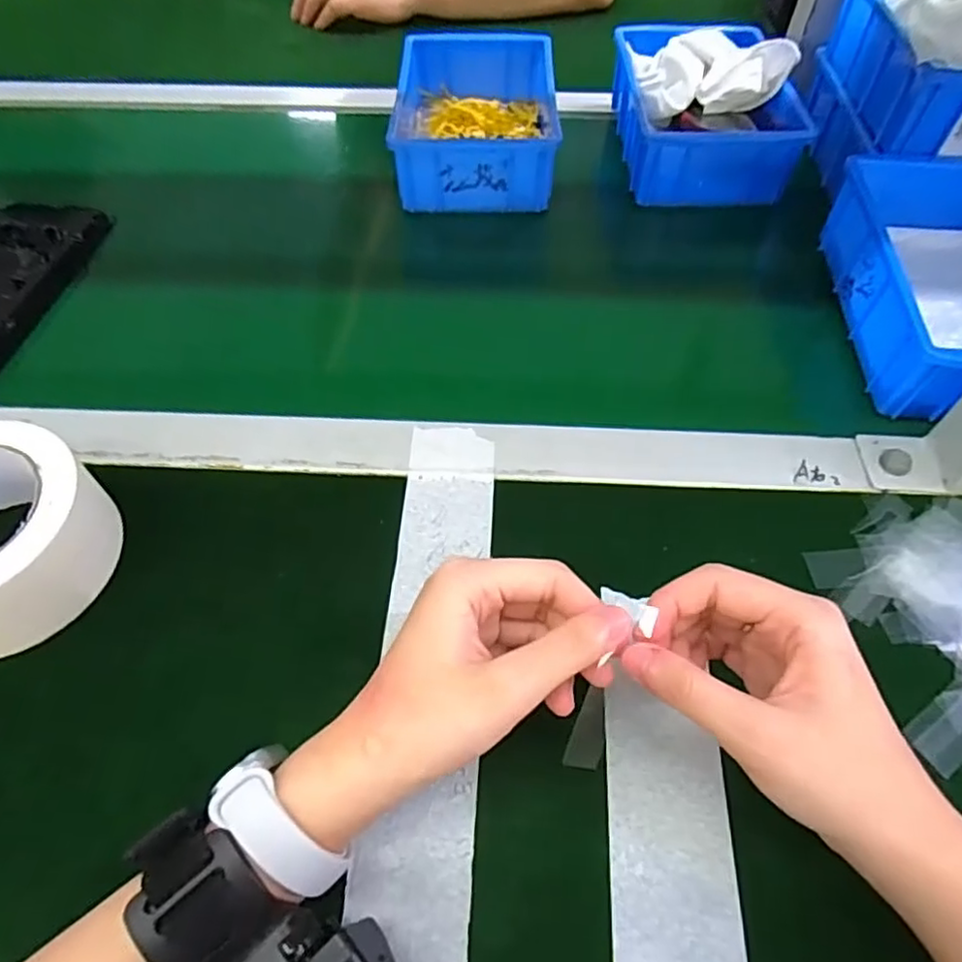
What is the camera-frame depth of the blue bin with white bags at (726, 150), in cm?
57.2
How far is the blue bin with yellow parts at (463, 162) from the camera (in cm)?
58.0
